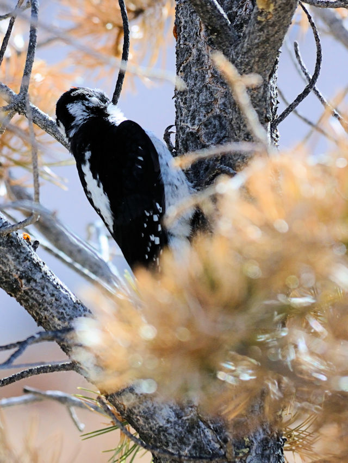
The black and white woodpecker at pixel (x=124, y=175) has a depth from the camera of 627 millimeters.
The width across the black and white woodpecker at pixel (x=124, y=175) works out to 74 millimeters.
